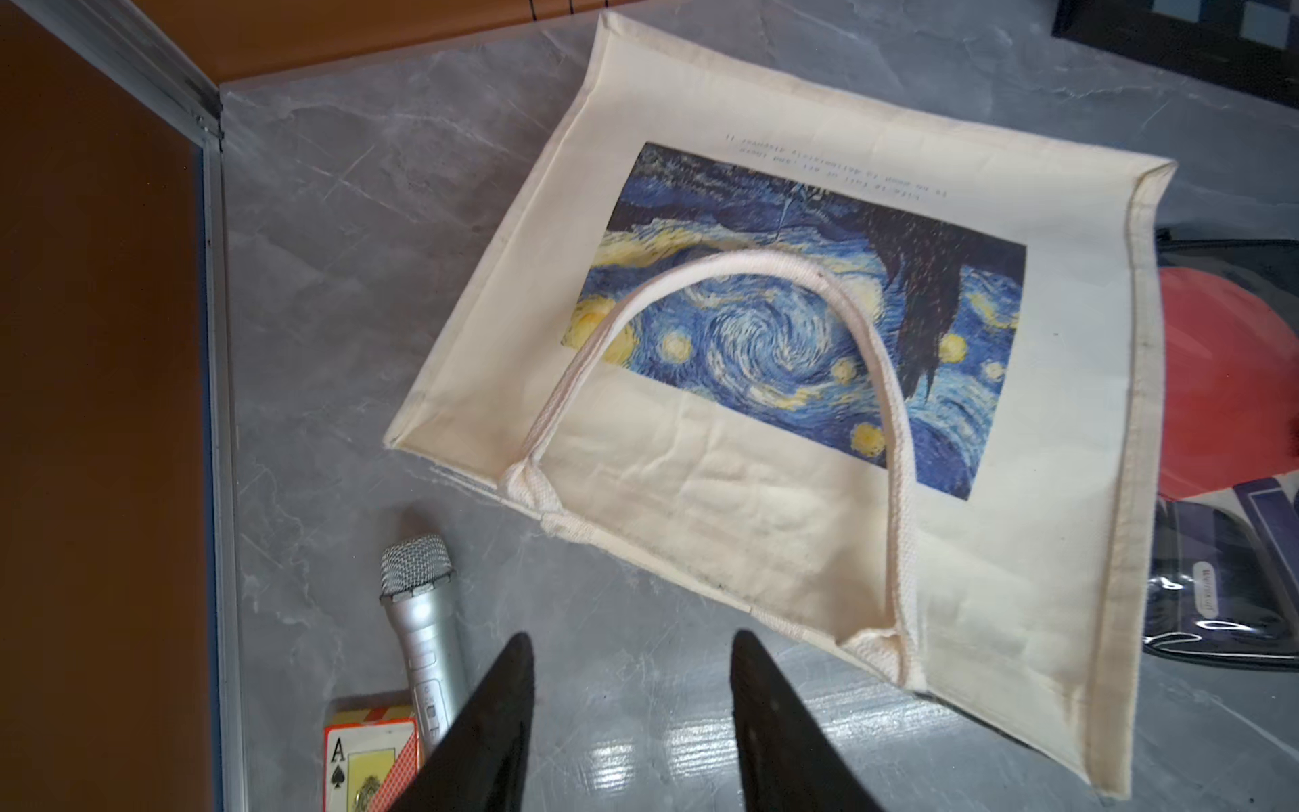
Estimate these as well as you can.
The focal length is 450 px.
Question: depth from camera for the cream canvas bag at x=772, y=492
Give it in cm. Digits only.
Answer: 23

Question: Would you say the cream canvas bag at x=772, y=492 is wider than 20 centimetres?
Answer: Yep

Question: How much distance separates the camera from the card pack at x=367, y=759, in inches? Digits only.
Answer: 12

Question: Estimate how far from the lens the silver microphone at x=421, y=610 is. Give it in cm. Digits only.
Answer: 30

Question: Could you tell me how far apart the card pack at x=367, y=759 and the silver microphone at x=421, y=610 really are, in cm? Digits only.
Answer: 10

